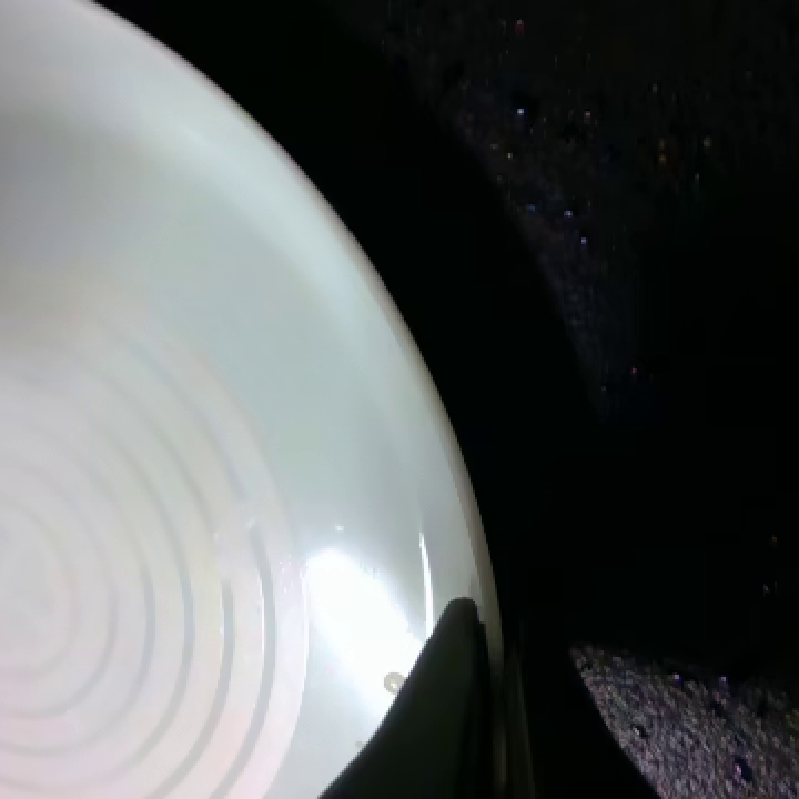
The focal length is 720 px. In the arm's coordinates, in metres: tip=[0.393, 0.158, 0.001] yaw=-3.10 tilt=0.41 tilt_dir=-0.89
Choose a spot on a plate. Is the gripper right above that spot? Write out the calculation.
Plate: pixel (74, 444)
Where the gripper would land: (484, 661)
Gap right in the picture ≈ -0.071 m
Gap up in the picture ≈ 0.023 m
Picture right, in the arm's axes = (cos(yaw), sin(yaw)) = (cos(-3.10), sin(-3.10)) = (-0.999, -0.042)
Picture up, in the arm's axes = (-sin(yaw), cos(yaw)) = (0.042, -0.999)
Move = gap right × picture right + gap up × picture up = -0.071 × (-0.999, -0.042) + 0.023 × (0.042, -0.999) = (0.072, -0.020) m
New position = tip + move = (0.393, 0.158) + (0.072, -0.020) = (0.465, 0.138) m
Distance to move = √(0.072² + (-0.020)²) = 0.075 m
Lined up (within 0.02 m)? 0.075 ≥ 0.02, so no
